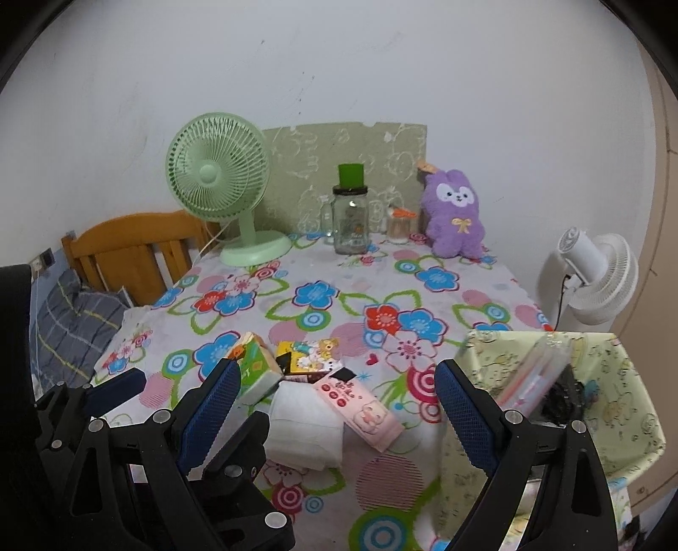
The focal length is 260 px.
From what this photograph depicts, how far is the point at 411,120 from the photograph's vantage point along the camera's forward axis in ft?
1.622

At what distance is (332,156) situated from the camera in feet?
1.843

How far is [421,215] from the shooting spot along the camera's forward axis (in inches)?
24.30

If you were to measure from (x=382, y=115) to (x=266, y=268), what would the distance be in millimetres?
434

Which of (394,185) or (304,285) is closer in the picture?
(304,285)

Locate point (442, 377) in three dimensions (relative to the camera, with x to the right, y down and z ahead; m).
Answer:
(0.046, 0.038, 0.103)

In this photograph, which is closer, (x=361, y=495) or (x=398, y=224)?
(x=361, y=495)

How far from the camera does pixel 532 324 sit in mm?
318

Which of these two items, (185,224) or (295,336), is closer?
(295,336)

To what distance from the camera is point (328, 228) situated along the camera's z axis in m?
0.661

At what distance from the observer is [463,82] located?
1.363ft

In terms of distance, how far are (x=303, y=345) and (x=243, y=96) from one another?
23.67 inches

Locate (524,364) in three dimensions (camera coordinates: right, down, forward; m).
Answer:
(0.158, 0.063, 0.173)

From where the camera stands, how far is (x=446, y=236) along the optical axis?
49.3 cm

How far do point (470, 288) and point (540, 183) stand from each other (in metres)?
0.454

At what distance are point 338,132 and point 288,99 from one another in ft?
0.485

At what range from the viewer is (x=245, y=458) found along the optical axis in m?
0.090
